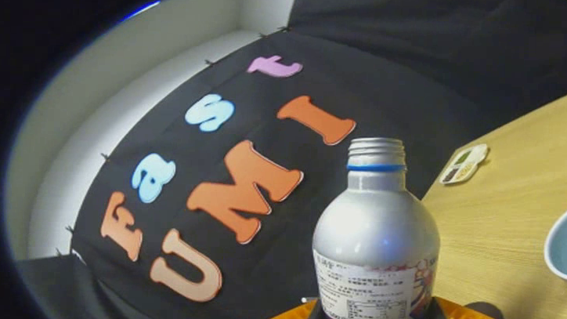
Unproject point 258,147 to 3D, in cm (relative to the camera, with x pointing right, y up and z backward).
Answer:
(-7.5, 4.2, -77.2)

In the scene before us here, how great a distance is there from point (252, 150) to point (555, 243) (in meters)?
0.745

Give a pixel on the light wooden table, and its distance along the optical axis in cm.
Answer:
(565, 172), 15.7 cm

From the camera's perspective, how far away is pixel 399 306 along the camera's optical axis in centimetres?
8.5

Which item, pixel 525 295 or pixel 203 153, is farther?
pixel 203 153

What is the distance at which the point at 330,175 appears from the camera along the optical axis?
717mm

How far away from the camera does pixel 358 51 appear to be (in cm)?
78.1

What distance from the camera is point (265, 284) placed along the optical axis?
2.210 feet

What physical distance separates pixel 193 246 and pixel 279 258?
0.280 metres

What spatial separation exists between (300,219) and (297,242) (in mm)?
75

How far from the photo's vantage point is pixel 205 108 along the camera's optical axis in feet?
2.768

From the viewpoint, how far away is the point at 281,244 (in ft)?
2.285

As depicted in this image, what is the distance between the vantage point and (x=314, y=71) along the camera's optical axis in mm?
812

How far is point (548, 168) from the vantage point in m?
0.191

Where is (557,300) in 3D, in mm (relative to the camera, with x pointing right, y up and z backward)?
(193, -109, -74)

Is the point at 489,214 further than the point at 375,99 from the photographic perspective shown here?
No

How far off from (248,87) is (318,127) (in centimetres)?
29.6
